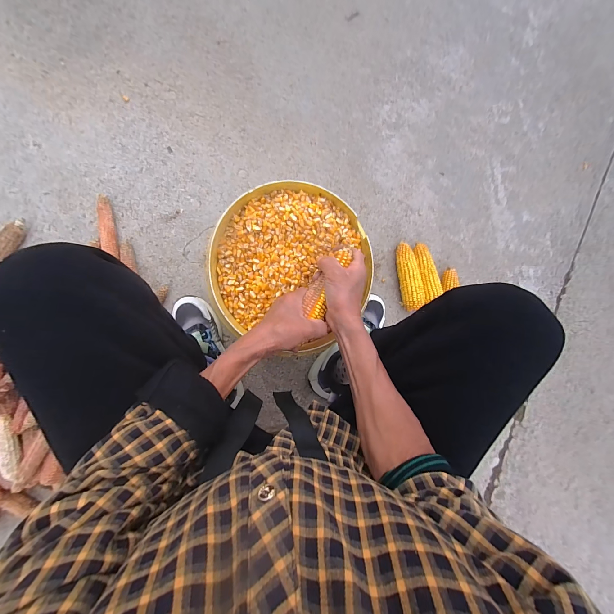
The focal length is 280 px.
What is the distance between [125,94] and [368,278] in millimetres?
735

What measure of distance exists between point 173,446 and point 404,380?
0.256 metres

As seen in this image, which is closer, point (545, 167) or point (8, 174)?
point (8, 174)

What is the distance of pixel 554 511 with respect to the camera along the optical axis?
0.775 m

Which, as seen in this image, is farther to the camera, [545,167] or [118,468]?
[545,167]

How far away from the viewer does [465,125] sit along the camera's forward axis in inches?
30.36

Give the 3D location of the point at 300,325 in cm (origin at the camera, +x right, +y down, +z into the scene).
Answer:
(-0.8, 2.4, 35.6)

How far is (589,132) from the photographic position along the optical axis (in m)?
0.825

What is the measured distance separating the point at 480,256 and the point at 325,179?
467mm

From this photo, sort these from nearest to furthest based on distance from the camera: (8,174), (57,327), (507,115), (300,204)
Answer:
(57,327)
(300,204)
(8,174)
(507,115)

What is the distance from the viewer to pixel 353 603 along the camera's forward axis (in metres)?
0.143

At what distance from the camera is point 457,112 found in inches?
30.32

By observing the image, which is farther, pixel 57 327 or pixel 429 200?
pixel 429 200

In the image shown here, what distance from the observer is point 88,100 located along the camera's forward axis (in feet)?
2.149

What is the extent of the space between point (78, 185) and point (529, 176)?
1.164 meters

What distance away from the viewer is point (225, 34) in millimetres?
717

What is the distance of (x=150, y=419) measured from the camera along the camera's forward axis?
265 millimetres

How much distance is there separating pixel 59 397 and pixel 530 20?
1.397 meters

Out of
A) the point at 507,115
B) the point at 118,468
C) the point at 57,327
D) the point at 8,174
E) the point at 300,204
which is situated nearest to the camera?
the point at 118,468

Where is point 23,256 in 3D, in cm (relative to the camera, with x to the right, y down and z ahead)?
(-25.2, -4.5, 25.0)

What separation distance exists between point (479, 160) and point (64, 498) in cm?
103.2

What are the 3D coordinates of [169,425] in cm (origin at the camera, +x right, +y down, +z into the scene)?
(-12.8, 11.1, 26.3)

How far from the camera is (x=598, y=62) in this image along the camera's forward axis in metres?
0.852
